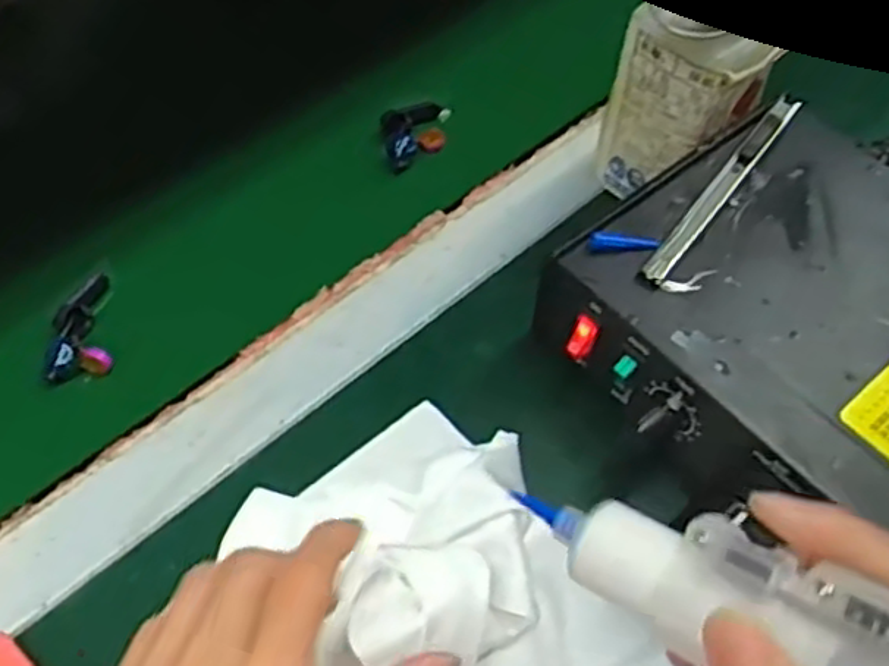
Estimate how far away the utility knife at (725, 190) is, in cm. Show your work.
Edge pixels: (802, 102), (656, 287)
Physical span across the view: about 9.7 cm
Span in the image = sqrt((802 - 656)^2 + (287 - 102)^2) = 236 px
Focal length: about 930 px
Depth = focal length * physical span / span in the image = 930 * 9.7 / 236 = 38.2 cm
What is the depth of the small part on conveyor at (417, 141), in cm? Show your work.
Edge pixels: (380, 117), (450, 116)
Physical span across the view: about 3.6 cm
Span in the image = sqrt((450 - 380)^2 + (117 - 116)^2) = 70 px
Depth = focal length * physical span / span in the image = 930 * 3.6 / 70 = 47.8 cm
